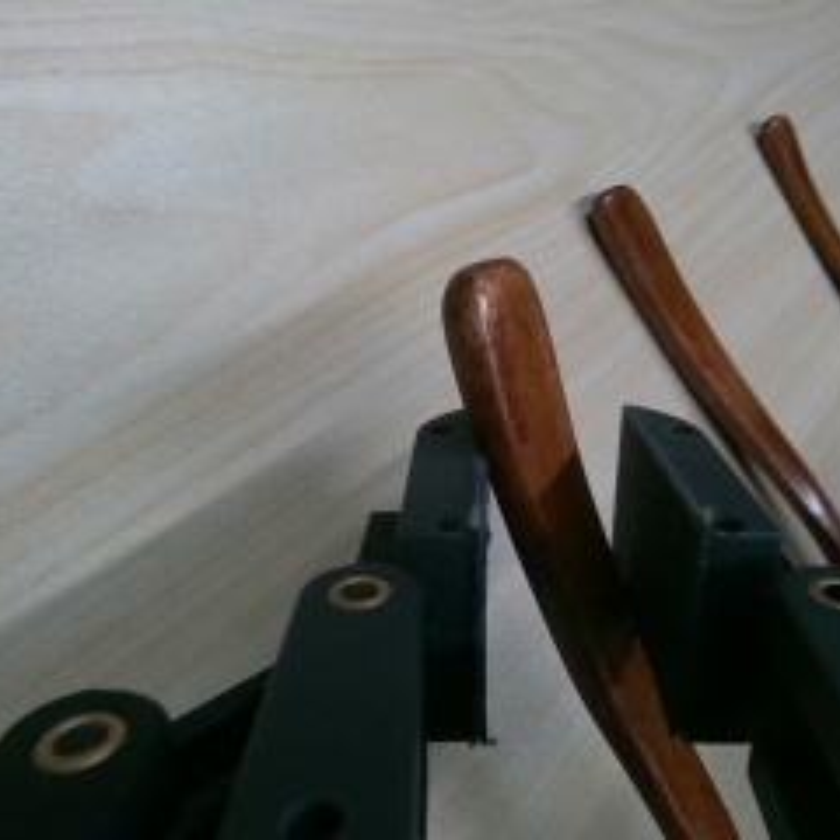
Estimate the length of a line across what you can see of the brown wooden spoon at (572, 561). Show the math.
Real span ≈ 1.0 cm
Edges: (529, 578), (608, 548)
Span in the image = √((608 - 529)² + (578 - 548)²) = 85 px
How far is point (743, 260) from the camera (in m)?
0.216
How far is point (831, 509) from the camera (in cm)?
17.6
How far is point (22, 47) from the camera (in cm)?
10.6
